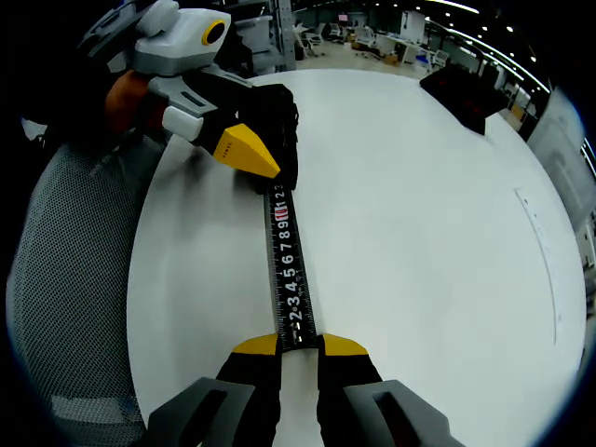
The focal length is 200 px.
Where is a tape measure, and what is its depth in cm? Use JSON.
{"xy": [296, 331], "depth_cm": 10.8}
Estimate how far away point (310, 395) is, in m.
0.10
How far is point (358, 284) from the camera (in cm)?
13.8
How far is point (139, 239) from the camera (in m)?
0.17
